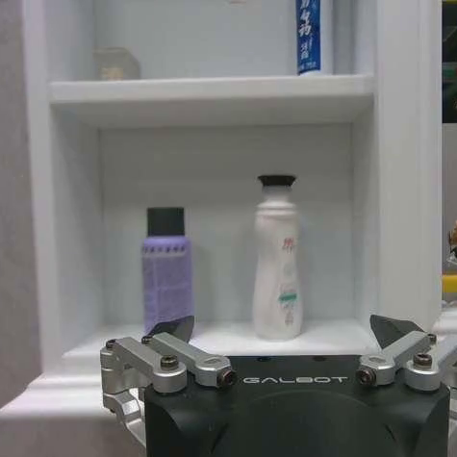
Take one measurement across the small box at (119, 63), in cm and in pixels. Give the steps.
Real size ≈ 3.8 cm
Edges: (94, 63), (139, 63)
Apparent size = 139 - 94 = 45 px
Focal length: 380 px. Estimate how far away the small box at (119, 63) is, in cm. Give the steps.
Depth = focal length · real size / apparent size = 380 · 3.8 / 45 = 32.1 cm
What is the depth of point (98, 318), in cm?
36.6
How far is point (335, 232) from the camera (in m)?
0.369
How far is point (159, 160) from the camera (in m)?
0.374
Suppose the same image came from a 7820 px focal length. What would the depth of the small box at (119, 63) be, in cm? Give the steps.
Depth = focal length · real size / apparent size = 7820 · 3.8 / 45 = 660.4 cm
